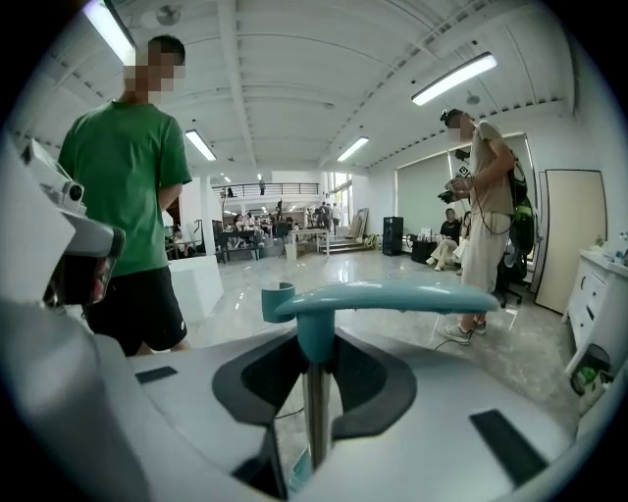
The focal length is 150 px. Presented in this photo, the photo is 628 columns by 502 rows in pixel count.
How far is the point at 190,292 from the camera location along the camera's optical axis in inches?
48.07

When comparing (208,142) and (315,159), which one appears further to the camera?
(315,159)

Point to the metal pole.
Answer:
(317, 413)

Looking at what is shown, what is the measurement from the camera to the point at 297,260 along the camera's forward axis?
12.894 feet

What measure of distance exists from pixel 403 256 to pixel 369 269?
5.355 ft

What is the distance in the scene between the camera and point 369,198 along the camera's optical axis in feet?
16.997

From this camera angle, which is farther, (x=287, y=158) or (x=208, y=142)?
(x=287, y=158)

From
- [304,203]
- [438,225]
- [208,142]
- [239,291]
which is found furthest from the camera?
[304,203]

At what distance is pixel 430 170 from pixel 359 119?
2270 millimetres

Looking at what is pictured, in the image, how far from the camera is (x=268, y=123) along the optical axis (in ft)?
7.216

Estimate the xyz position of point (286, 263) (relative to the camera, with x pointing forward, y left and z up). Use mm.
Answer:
(3661, 764, -238)

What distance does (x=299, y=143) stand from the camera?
10.175 feet

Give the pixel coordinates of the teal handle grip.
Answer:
(421, 293)

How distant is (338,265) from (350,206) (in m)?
3.835

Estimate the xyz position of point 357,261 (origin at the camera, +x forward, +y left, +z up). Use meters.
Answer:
(3.533, -1.004, -0.183)

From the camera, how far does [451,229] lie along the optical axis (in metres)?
2.404

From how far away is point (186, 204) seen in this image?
3.652 metres

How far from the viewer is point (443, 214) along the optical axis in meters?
2.810

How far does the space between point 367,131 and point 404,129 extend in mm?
836
